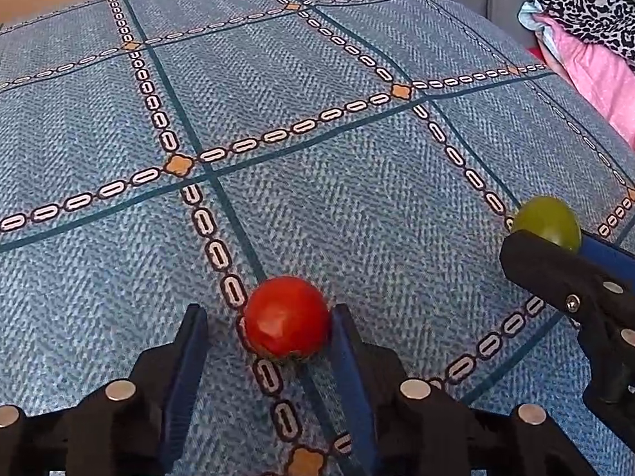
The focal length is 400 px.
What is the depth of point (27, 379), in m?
0.110
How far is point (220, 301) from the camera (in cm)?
13.3
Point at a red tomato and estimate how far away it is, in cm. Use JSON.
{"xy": [285, 313], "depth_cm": 11.2}
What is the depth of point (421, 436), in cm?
6.2
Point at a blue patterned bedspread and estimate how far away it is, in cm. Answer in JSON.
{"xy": [13, 217], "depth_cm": 14.7}
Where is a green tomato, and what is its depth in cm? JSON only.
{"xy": [545, 217], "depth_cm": 11.2}
